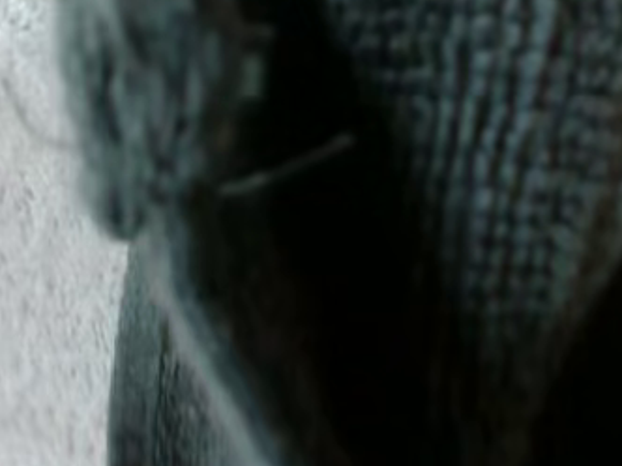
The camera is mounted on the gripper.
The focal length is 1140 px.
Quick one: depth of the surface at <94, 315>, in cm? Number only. 22.5
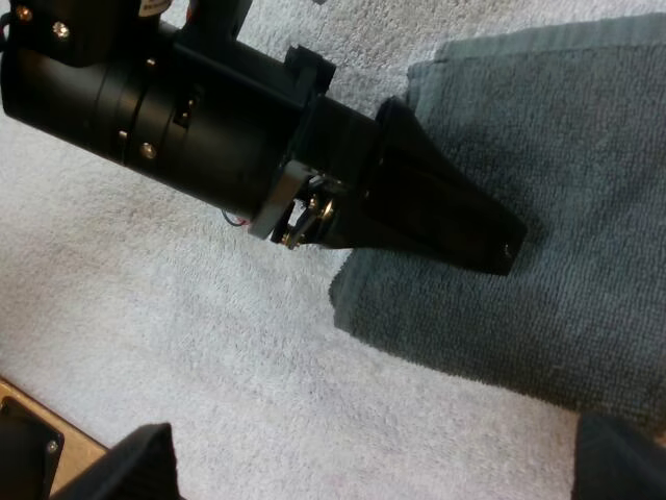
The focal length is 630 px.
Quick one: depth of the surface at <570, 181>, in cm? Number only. 26.7
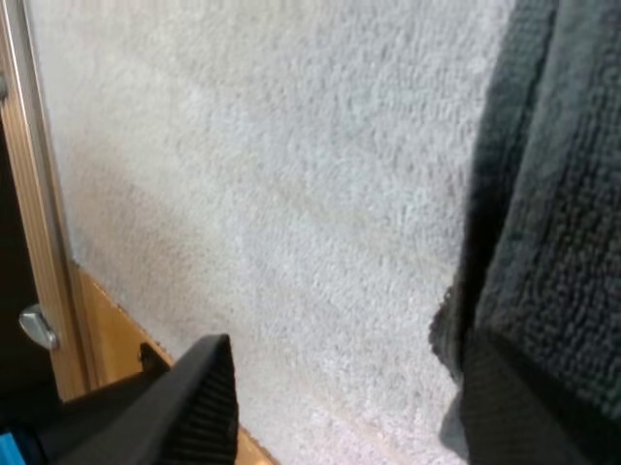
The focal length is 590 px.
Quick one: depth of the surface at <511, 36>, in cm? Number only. 14.3
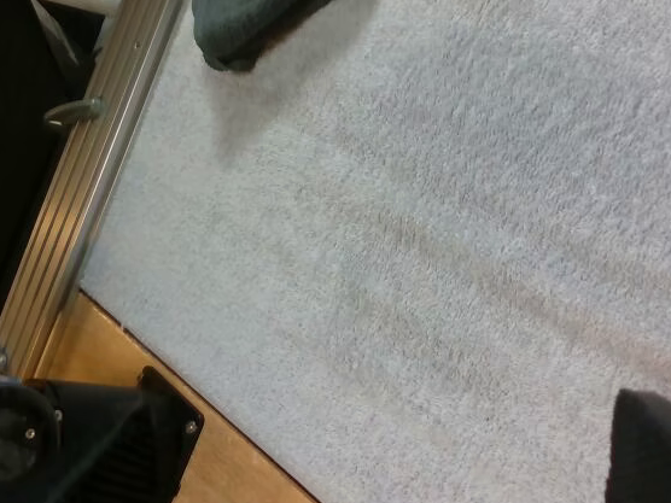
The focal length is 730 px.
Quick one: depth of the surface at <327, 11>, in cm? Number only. 47.4
